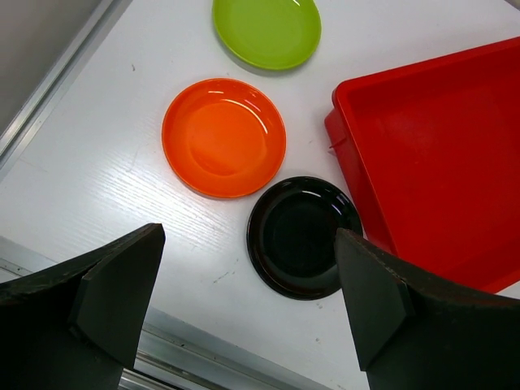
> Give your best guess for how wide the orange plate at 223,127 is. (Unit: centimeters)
Approximately 14.8 cm.
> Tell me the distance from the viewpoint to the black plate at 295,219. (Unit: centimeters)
Approximately 39.6 cm.
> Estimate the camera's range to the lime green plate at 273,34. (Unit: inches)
Approximately 17.1 in.
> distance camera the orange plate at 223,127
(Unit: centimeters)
Approximately 39.7 cm.
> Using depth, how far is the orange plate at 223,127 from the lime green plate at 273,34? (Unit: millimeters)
Approximately 155 mm.
